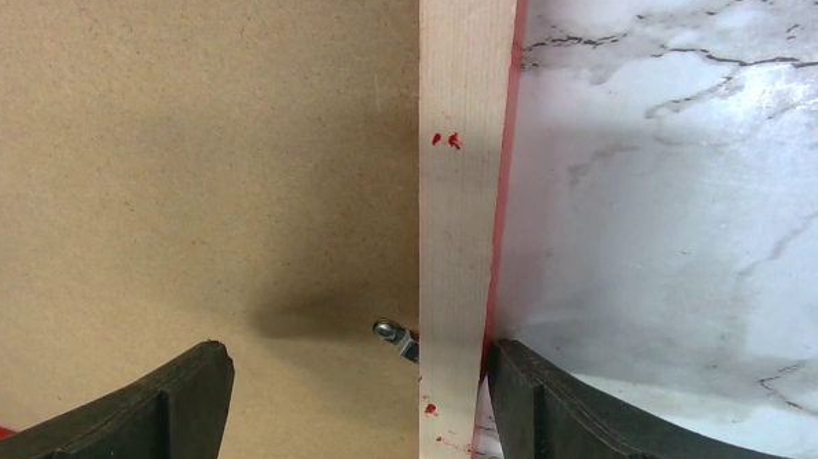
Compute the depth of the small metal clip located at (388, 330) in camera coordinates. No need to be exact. Approximately 0.15 metres.
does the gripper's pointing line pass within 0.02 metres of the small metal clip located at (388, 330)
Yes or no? yes
